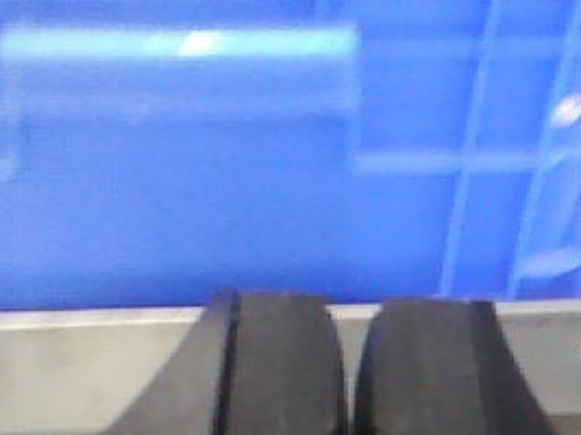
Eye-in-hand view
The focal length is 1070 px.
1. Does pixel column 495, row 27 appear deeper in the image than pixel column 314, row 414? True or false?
true
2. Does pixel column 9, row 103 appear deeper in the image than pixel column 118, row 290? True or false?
false
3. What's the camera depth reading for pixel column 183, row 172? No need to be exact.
36 centimeters
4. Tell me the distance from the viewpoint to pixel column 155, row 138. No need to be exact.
35 centimeters
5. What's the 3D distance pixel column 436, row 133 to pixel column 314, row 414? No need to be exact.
26 centimeters
